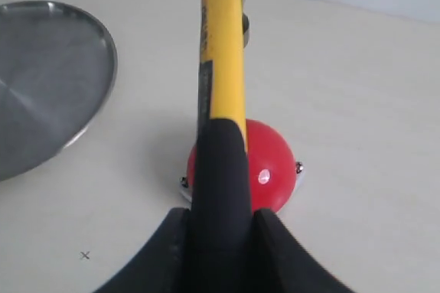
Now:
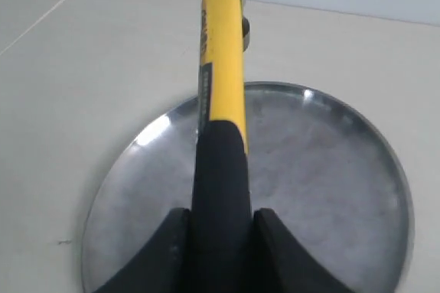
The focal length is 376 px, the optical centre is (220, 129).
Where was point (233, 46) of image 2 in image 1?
moved
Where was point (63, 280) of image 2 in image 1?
out of view
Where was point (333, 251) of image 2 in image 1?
[70, 103]
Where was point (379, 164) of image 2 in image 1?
[112, 52]
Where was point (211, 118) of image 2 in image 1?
moved
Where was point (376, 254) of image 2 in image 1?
[96, 101]
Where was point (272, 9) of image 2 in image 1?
out of view
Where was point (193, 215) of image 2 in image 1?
on the gripper
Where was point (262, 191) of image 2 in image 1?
[30, 72]
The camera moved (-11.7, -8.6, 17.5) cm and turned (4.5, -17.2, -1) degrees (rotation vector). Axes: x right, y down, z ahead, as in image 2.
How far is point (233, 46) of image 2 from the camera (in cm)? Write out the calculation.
Same point in image 1: it moved, so can't triangulate
Depth by eye ≈ 14.0 cm
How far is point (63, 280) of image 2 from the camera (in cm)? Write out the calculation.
Same point in image 1: out of view, so can't triangulate
Depth by eye ≈ 33.3 cm
